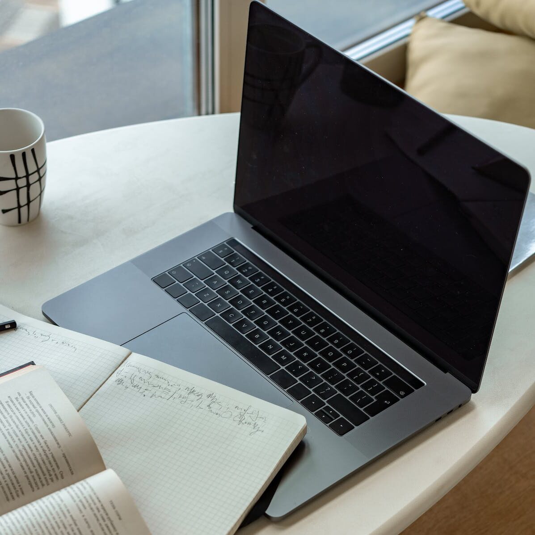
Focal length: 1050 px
length (the trackpad) ... 0.15 m
3D dist the laptop keyboard seen at (289,336) to the trackpad seen at (203,358) ... 0.09 m
camera range to the trackpad ... 0.99 m
